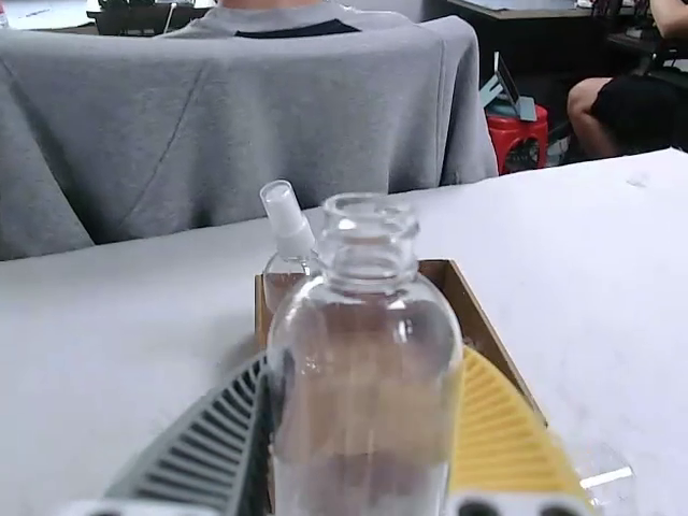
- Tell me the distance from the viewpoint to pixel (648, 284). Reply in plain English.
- The camera is separated from pixel (648, 284) by 44.1 cm.
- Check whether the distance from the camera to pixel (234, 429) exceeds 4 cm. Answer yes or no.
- yes
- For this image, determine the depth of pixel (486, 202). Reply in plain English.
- The distance from the camera to pixel (486, 202) is 55.8 cm.
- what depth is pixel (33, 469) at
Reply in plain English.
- Relative to the camera, pixel (33, 469) sits at a depth of 29.8 cm.
